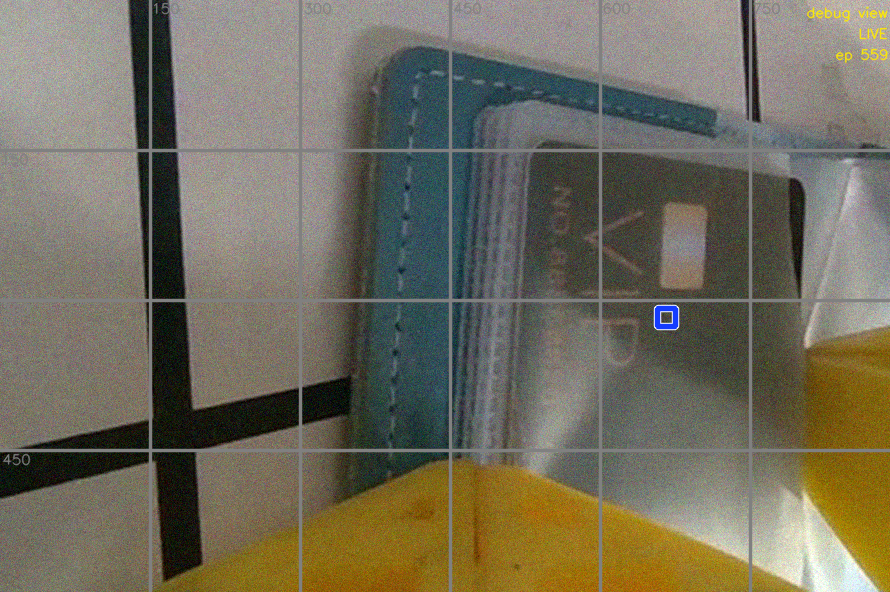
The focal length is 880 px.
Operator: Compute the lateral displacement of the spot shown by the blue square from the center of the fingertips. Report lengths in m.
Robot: right: 0.026
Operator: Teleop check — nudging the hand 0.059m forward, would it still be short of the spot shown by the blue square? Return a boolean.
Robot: false
